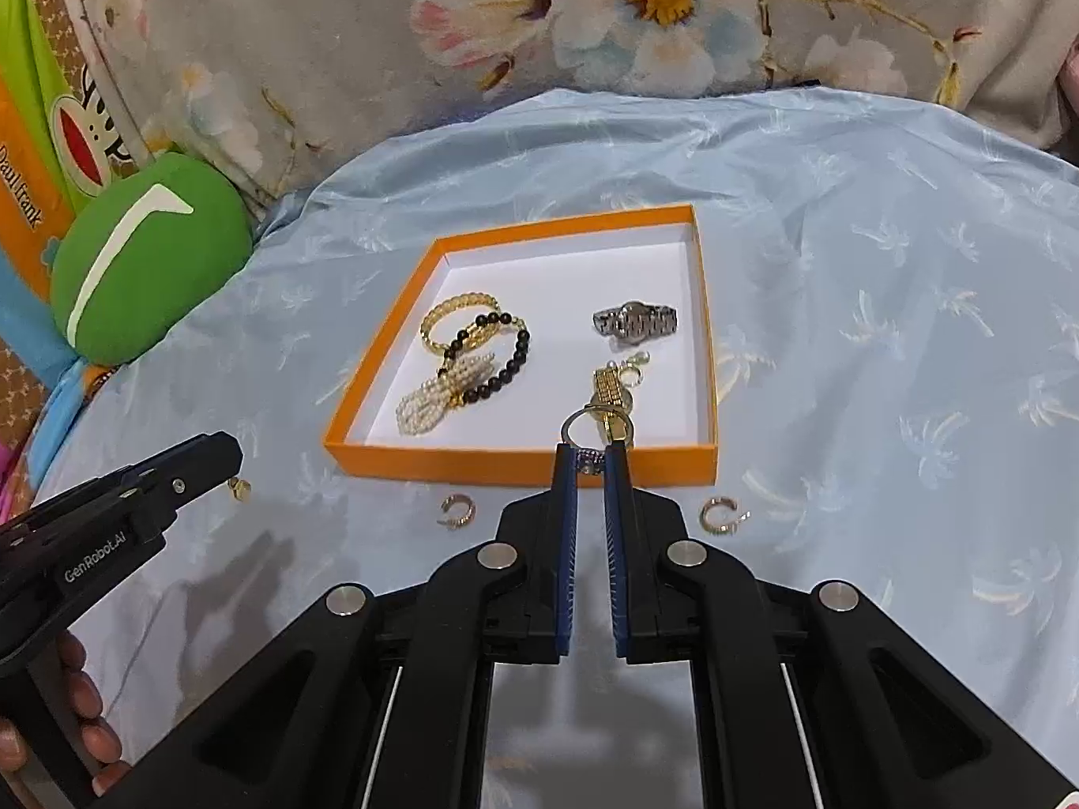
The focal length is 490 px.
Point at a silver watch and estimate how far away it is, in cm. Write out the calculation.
Location: (634, 320)
Edge pixels: (599, 333), (674, 309)
Size in pixels = sqrt((674 - 599)^2 + (333 - 309)^2) = 79 px
Actual size ≈ 4.8 cm
Depth = focal length * actual size / size in pixels = 490 * 4.8 / 79 = 29.8 cm
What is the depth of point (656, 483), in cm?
21.6
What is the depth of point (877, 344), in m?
0.244
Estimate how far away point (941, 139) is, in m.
0.386
